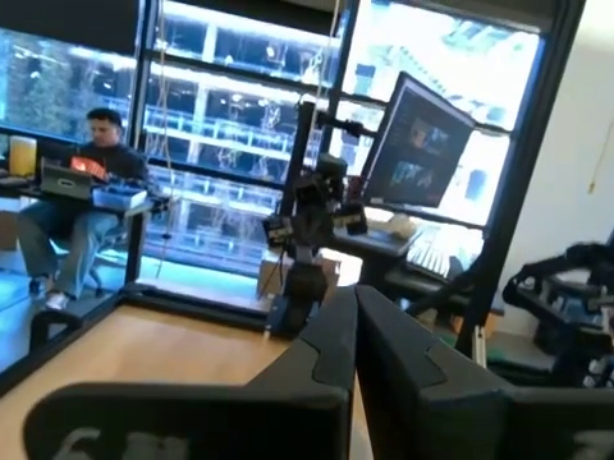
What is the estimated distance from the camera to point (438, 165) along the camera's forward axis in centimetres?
148.8

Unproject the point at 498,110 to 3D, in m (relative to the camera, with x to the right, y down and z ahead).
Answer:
(1.571, -0.981, 3.373)

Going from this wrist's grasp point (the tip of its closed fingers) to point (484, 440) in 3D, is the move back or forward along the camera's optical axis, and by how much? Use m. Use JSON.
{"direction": "back", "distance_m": 0.069}

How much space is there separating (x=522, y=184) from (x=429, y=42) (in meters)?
2.923

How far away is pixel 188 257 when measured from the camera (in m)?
3.634

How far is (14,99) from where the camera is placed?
3424mm

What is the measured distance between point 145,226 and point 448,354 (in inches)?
99.14

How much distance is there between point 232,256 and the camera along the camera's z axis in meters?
3.625

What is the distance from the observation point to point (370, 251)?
4.292 ft

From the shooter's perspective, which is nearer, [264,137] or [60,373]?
[60,373]

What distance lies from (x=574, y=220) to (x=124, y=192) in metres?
3.092

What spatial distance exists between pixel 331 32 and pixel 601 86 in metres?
1.993

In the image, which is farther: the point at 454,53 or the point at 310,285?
the point at 454,53

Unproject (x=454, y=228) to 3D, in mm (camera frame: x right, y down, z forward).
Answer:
(1259, -14, 3509)

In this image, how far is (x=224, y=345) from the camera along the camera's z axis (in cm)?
80.7

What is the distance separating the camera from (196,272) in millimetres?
3433

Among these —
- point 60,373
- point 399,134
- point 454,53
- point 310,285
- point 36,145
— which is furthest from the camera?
point 454,53

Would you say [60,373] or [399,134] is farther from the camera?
[399,134]

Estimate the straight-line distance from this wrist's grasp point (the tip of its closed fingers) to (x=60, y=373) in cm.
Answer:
66.1

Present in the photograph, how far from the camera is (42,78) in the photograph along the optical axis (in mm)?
3397

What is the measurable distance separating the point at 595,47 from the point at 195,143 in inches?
121.37

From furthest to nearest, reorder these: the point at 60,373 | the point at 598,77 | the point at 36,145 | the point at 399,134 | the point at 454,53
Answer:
the point at 454,53, the point at 598,77, the point at 36,145, the point at 399,134, the point at 60,373

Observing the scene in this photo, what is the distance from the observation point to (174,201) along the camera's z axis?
11.816 feet

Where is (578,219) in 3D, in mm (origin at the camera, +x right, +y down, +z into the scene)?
(2035, -80, 3046)

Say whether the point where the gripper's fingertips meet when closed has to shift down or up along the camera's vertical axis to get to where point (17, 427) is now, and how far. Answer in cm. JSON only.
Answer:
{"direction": "down", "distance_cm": 21.8}

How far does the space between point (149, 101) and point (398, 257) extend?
2.907m

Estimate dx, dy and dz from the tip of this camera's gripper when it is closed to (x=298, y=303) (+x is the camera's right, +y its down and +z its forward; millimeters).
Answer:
(-29, 136, 768)
